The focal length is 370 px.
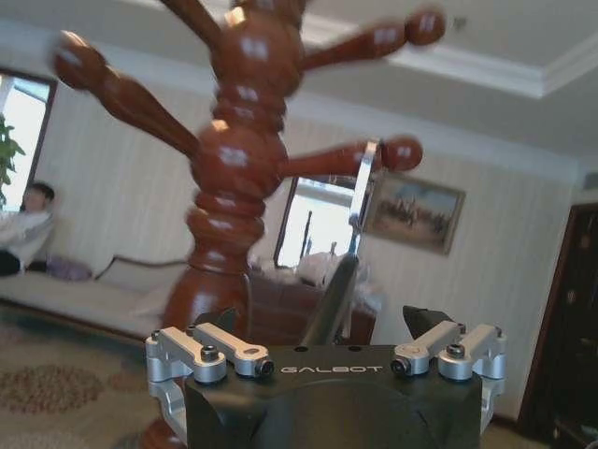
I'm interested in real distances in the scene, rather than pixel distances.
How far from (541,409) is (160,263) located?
3.61m

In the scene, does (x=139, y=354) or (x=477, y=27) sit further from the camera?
(x=139, y=354)

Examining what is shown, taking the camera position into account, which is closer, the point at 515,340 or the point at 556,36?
the point at 556,36

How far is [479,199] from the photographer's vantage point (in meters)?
3.35

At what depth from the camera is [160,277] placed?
326.3cm

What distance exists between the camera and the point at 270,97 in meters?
0.32

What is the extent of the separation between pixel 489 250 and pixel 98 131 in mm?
3762

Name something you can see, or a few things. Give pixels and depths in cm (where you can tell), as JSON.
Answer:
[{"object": "silver wire hook", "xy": [361, 192]}, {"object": "dark-red turned wooden post", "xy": [234, 177], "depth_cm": 31.2}]

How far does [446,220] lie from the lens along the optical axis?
3.35 metres

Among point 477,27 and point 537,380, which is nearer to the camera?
point 477,27

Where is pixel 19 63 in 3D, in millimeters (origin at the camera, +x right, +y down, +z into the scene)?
(-2626, -1554, 3403)

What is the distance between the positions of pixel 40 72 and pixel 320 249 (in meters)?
3.08

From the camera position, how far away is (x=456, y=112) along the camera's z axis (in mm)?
2934

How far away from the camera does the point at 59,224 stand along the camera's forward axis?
11.126 feet

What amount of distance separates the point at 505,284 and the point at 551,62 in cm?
193.2

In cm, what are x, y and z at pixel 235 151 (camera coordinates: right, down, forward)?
(-5.4, -6.6, 30.6)

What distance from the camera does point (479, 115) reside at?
2869 millimetres

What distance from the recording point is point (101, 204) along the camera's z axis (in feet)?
11.13
